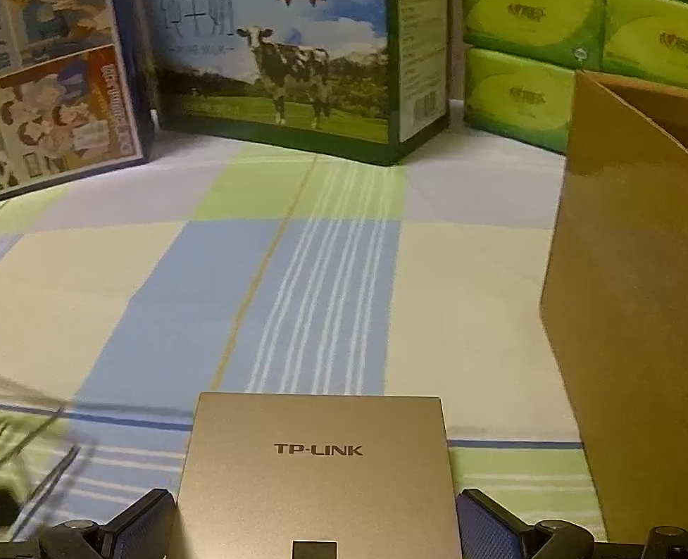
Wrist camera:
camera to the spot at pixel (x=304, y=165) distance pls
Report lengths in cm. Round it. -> The depth is 42 centimetres.
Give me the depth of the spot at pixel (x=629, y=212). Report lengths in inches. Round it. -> The camera is 6 inches from the spot at pixel (x=629, y=212).
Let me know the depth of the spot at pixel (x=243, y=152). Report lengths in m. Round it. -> 0.45 metres.
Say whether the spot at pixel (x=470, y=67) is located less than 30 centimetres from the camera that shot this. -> No
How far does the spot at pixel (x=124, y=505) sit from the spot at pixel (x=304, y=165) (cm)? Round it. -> Around 30 centimetres, point to point.
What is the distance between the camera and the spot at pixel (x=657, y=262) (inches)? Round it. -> Somewhere near 5 inches.
